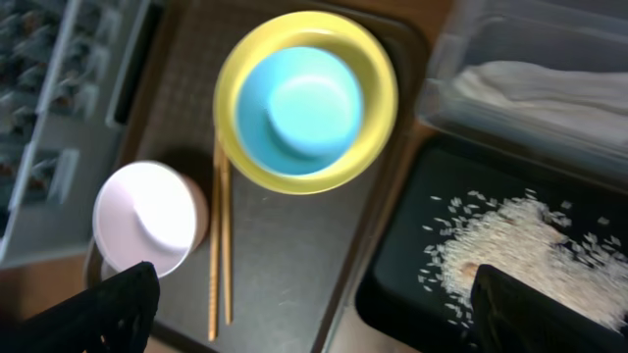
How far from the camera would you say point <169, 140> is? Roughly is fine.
About 373 mm from the camera.
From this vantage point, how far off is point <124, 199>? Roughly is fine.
349 mm from the camera.
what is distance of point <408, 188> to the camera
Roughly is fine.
Around 318 mm.
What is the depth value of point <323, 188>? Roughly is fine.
Estimated at 320 mm.
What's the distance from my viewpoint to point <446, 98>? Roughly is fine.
Around 303 mm.
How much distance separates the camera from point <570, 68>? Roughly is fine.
I'd estimate 287 mm.
